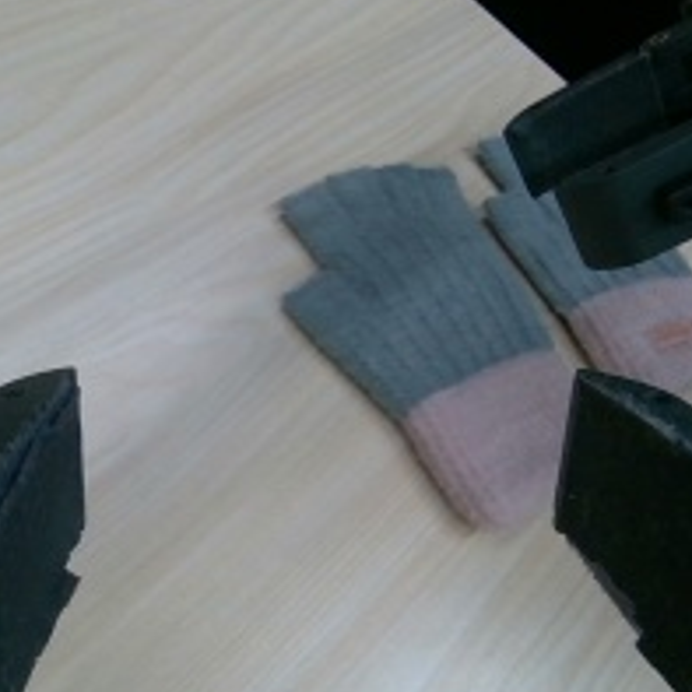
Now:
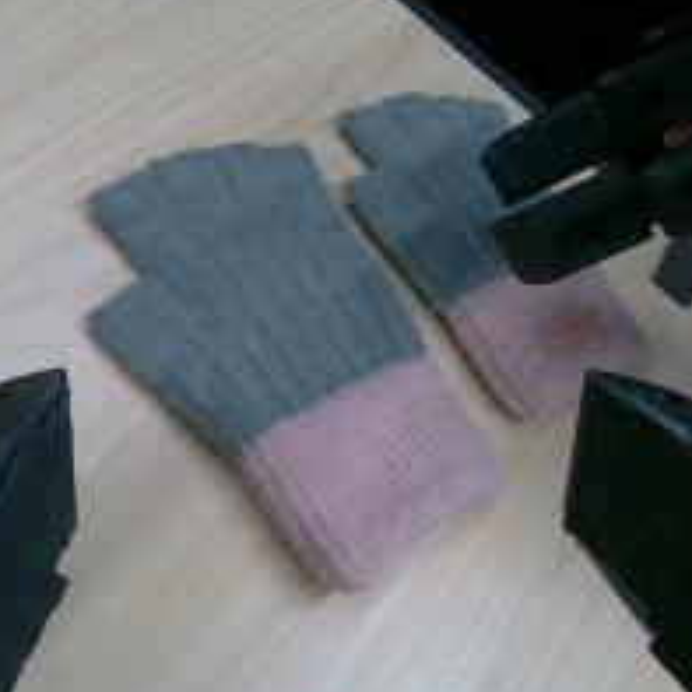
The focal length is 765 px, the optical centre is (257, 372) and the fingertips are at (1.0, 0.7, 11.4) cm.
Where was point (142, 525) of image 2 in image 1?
[326, 466]
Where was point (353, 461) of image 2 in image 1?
[496, 427]
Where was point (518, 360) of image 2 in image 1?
[630, 357]
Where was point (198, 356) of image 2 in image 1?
[371, 335]
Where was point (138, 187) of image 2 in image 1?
[318, 197]
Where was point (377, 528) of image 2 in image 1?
[518, 480]
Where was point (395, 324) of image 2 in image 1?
[527, 321]
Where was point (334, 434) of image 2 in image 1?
[482, 405]
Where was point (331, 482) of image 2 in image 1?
[481, 442]
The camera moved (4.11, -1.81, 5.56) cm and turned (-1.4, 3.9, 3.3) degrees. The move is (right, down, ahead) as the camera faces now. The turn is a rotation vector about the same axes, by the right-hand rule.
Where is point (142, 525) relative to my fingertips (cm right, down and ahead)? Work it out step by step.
Match in image 1: (326, 466)
Lens distortion: small
With the camera's turn undone = (326, 466) rotated by (1.4, -3.9, -3.3) degrees = (278, 444)
Shift in x = 278 − 142 = 136 px
Pixels from centre = 278 − 257 = 21 px
Depth = (focal length × move right − pixels from centre × move ahead) / shift = (765 × 4.11 − 21 × 5.56) / 136 = (3144.15 − 116.76) / 136 = 3027.39 / 136 = 22.3 cm
Right of the camera = (x − centre x) × depth / focal length = (142 − 257) × 22.3 / 765 = -3.4 cm
Down from the camera = (y − centre y) × depth / focal length = (525 − 372) × 22.3 / 765 = 4.5 cm
Offset = (right, down, depth) − fingertips = (-3.4, 4.5, 22.3) − (1.0, 0.7, 11.4) = (-4.4, 3.8, 10.9) cm
Between the fingers? no
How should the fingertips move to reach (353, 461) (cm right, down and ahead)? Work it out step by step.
Match in image 1: (496, 427)
Lens distortion: small
With the camera's turn undone = (496, 427) rotated by (1.4, -3.9, -3.3) degrees = (442, 395)
Shift in x = 442 − 353 = 89 px
Pixels from centre = 442 − 257 = 185 px
Depth = (focal length × move right − pixels from centre × move ahead) / shift = (765 × 4.11 − 185 × 5.56) / 89 = (3144.15 − 1028.6) / 89 = 2115.55 / 89 = 23.8 cm
Right of the camera = (x − centre x) × depth / focal length = (353 − 257) × 23.8 / 765 = 3.0 cm
Down from the camera = (y − centre y) × depth / focal length = (461 − 372) × 23.8 / 765 = 2.8 cm
Offset = (right, down, depth) − fingertips = (3.0, 2.8, 23.8) − (1.0, 0.7, 11.4) = (2.0, 2.1, 12.4) cm
Between the fingers? no
